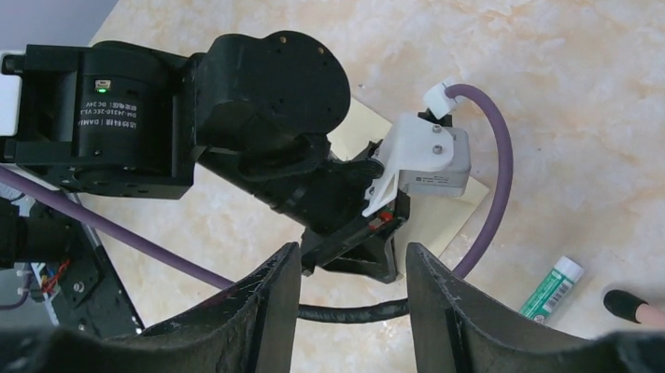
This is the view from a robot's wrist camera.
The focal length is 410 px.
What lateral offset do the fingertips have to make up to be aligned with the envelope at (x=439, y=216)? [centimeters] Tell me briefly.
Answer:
My estimate is 7.3cm right.
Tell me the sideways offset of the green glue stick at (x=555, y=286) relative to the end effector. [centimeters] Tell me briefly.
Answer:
Estimate: 15.1cm right.
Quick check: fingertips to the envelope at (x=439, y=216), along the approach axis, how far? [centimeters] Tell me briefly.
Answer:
About 14.6cm, forward only.
